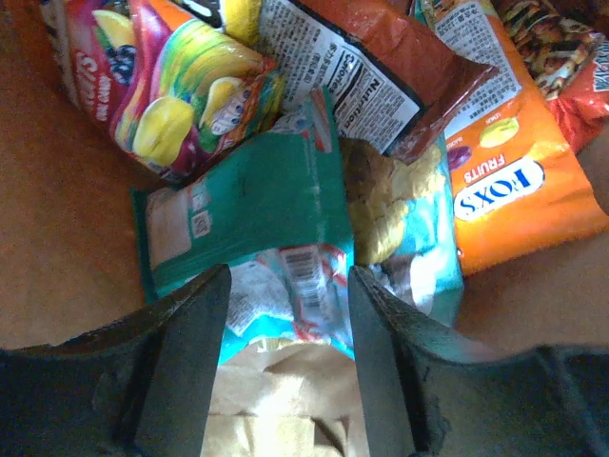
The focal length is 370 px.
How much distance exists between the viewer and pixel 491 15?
167mm

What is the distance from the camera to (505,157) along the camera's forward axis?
0.506 feet

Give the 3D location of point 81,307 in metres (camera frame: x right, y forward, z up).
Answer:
(-0.121, 0.201, -0.042)

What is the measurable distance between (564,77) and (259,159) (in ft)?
0.433

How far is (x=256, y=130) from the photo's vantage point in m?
0.191

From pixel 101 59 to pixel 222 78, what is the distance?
5.9cm

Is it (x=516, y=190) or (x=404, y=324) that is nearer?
(x=404, y=324)

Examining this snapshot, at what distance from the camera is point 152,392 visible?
7.3 centimetres

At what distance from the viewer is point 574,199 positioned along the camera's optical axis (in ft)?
0.458

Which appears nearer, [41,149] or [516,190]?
[516,190]

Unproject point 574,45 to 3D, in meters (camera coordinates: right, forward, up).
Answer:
(0.107, 0.146, 0.073)

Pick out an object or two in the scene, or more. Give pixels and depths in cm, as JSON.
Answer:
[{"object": "dark-red packet", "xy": [381, 67], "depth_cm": 15.4}, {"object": "fruit-print packet", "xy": [181, 86], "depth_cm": 18.2}, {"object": "teal packet", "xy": [252, 190], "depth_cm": 17.6}, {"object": "paper bag", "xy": [52, 238], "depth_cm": 20.4}]

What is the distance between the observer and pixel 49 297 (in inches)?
7.54

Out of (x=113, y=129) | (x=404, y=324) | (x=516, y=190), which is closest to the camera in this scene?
(x=404, y=324)

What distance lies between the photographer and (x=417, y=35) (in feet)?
0.490

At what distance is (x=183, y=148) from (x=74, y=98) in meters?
0.076

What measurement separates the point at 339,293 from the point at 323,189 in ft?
0.156

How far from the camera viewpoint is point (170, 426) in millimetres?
84
